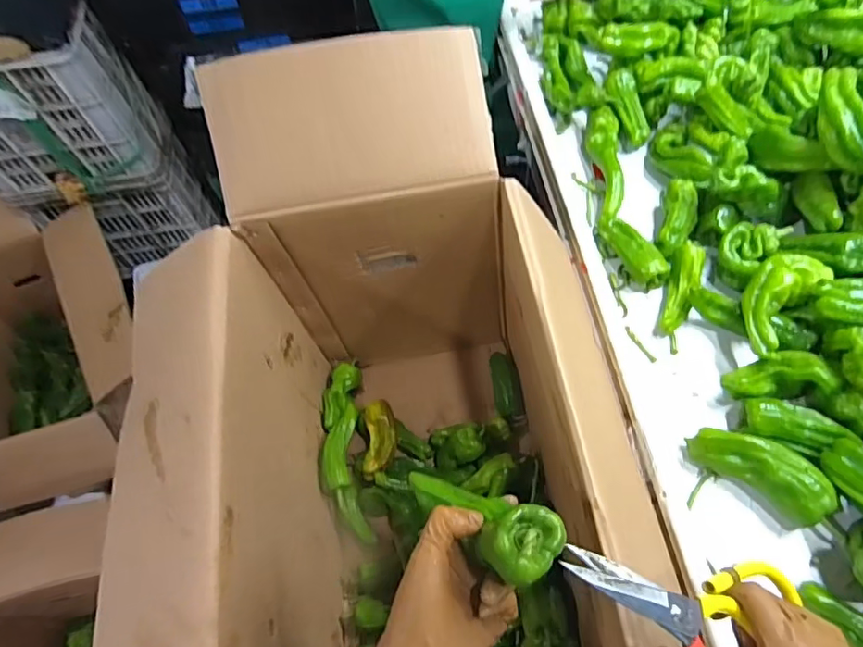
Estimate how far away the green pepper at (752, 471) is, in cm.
55.8
